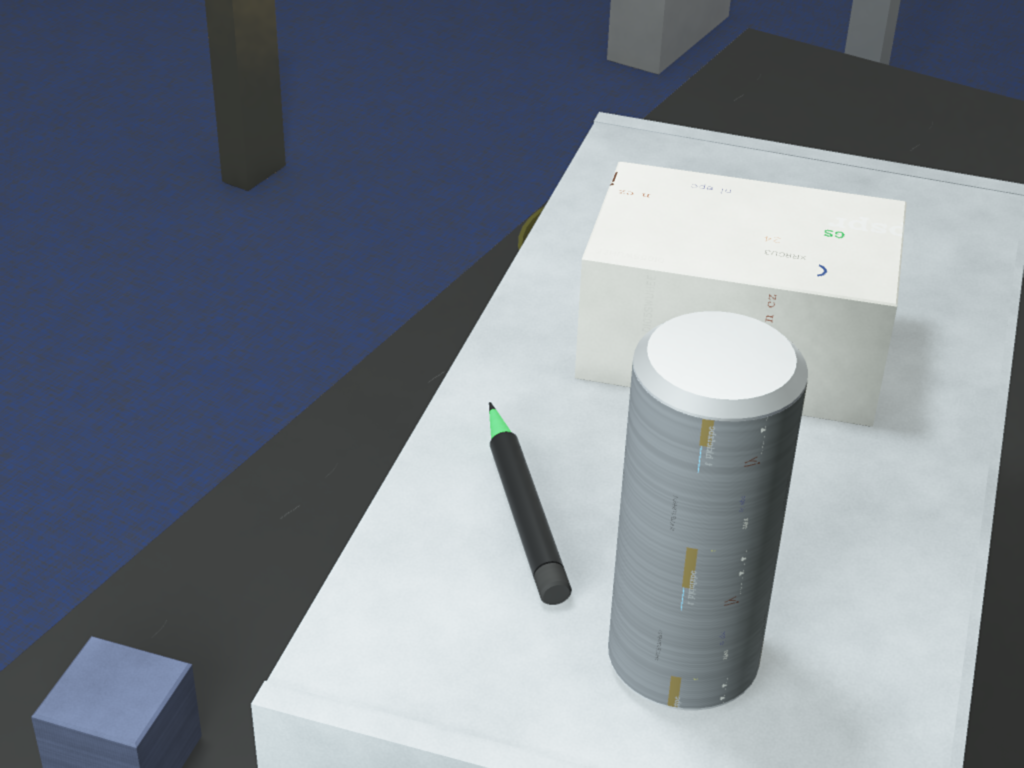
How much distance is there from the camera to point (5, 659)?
213.1cm

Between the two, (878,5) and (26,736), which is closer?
(26,736)

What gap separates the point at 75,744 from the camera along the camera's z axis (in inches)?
30.12

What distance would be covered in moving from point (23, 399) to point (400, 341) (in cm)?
162.3

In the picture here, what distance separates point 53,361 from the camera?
264.8 cm

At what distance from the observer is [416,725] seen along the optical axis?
21.55 inches

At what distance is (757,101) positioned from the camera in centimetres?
139.1

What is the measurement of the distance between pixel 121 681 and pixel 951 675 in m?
0.402

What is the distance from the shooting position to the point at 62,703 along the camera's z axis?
30.27 inches

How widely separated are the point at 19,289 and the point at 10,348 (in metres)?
0.174

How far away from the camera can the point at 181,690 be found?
0.787 metres

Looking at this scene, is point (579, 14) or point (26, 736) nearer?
point (26, 736)

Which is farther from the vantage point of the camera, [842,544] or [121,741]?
[121,741]

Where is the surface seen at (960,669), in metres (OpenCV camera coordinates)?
(0.158, 0.101, 0.574)

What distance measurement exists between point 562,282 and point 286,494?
28.7 centimetres

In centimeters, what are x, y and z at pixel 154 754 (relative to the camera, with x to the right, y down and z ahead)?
(-16.9, 17.5, 77.2)

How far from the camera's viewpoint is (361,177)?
3140 mm
